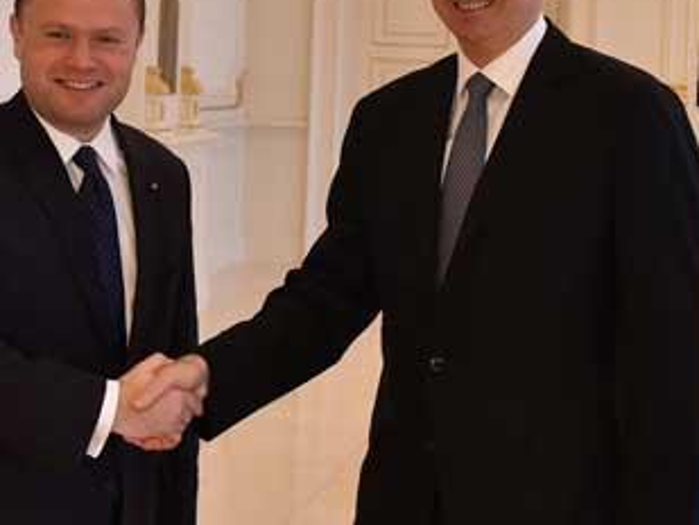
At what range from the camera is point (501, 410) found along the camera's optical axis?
2.37m

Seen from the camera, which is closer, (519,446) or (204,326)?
(519,446)

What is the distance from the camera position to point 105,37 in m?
2.30

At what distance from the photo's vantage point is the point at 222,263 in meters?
11.9

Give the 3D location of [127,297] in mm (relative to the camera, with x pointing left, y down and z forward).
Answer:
(277, 44, 2434)

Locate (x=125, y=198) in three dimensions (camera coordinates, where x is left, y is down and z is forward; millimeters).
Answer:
(281, -81, 2449)

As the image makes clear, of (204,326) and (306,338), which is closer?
(306,338)

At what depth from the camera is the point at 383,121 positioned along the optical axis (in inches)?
102

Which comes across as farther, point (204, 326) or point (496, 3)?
point (204, 326)

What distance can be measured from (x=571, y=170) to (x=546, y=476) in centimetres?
37

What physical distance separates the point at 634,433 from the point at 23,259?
76 centimetres

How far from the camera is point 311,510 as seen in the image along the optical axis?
6166mm

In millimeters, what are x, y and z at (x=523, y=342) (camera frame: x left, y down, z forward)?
(-211, 97, 2373)

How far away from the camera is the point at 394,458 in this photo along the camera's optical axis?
2497mm

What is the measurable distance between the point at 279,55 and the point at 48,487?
32.4ft

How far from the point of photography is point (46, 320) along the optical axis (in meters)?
2.33

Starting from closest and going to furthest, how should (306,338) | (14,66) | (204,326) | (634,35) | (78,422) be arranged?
(78,422) → (306,338) → (14,66) → (204,326) → (634,35)

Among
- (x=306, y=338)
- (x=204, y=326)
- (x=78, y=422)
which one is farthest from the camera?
(x=204, y=326)

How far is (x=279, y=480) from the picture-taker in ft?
21.6

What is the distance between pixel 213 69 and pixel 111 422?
9.14 meters

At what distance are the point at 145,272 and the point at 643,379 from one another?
24.6 inches

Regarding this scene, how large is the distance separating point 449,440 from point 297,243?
32.3 feet

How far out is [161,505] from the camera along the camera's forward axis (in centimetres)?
257
